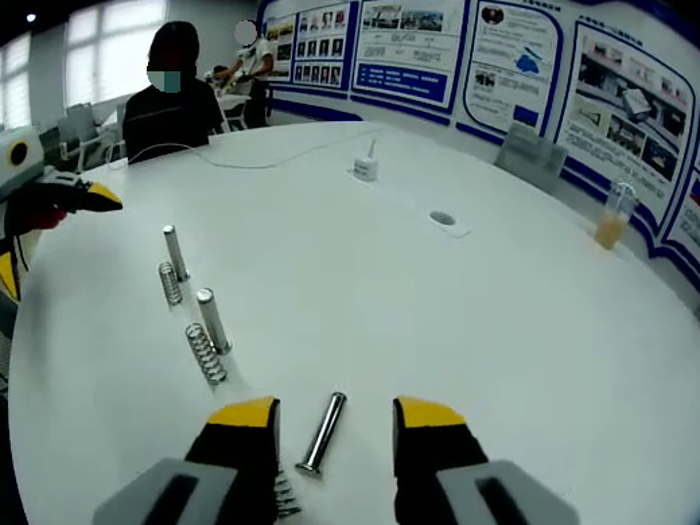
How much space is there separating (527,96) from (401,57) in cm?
113.8

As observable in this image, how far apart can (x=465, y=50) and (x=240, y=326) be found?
231.4 centimetres

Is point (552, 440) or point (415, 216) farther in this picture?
point (415, 216)

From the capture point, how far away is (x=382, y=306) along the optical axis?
255mm

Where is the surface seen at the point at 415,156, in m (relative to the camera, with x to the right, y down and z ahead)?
(0.174, -0.279, 0.702)

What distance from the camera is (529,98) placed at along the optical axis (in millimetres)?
1392

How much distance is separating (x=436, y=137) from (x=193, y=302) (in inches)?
91.11

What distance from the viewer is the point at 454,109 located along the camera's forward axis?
186.8 cm

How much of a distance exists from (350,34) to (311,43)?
2.270 feet

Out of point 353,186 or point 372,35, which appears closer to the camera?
point 353,186

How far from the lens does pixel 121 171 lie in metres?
0.473

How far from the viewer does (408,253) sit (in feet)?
1.077

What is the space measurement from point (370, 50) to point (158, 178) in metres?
2.584

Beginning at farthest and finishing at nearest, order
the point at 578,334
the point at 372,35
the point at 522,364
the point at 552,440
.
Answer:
the point at 372,35, the point at 578,334, the point at 522,364, the point at 552,440

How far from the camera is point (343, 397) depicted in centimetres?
17.1

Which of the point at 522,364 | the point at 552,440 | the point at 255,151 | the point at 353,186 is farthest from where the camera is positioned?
the point at 255,151

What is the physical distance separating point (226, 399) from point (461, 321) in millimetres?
211

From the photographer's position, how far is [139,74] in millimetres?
2451

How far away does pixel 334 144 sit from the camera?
0.692 meters

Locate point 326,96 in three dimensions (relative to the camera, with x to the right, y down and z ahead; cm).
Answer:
(-24.8, -189.0, 283.0)

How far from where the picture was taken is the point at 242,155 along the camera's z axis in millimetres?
566

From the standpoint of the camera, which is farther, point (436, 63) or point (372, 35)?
point (372, 35)

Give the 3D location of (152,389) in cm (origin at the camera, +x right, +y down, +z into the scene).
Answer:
(-14.0, 9.1, 15.2)
